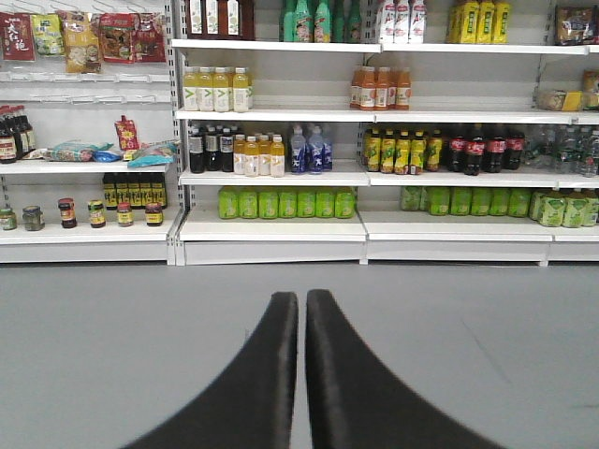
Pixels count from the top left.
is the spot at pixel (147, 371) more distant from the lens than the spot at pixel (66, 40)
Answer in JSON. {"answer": false}
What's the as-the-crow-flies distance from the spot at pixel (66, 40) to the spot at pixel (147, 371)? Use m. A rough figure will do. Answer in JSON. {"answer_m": 1.5}
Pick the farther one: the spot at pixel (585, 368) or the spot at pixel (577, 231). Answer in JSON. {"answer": "spot at pixel (577, 231)"}
